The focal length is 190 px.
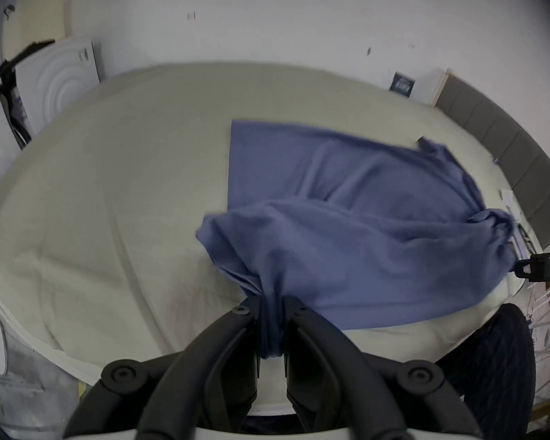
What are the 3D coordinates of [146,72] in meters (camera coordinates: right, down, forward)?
(-0.595, -0.681, 0.595)

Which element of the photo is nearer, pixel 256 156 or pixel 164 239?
pixel 164 239

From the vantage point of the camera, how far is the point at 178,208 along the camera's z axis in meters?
0.208

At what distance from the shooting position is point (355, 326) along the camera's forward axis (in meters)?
0.147

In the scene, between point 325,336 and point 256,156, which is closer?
point 325,336

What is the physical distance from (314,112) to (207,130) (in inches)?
9.62

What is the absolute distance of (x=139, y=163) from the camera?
241 mm

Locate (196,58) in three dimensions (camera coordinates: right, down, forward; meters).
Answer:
(-0.423, -0.873, 0.752)

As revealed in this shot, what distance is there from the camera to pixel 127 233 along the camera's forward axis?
0.179 m

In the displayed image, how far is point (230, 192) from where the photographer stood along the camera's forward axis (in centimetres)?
22.9

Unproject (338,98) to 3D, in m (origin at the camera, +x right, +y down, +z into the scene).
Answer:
(0.198, -0.374, 0.503)

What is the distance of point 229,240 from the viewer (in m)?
0.156

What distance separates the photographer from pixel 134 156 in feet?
0.819

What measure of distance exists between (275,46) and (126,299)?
1.163 metres

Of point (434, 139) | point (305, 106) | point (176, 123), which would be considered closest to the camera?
point (176, 123)

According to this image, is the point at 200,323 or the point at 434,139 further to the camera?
the point at 434,139

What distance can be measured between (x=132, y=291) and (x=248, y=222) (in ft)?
0.435

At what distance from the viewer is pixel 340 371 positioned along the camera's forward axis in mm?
48

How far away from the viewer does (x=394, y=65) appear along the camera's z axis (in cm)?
78.3

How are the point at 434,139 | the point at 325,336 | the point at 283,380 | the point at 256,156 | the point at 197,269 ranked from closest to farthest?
the point at 325,336, the point at 283,380, the point at 197,269, the point at 256,156, the point at 434,139

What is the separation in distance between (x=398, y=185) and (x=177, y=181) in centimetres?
31.0

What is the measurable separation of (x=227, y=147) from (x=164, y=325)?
252 millimetres

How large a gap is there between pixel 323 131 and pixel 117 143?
377mm
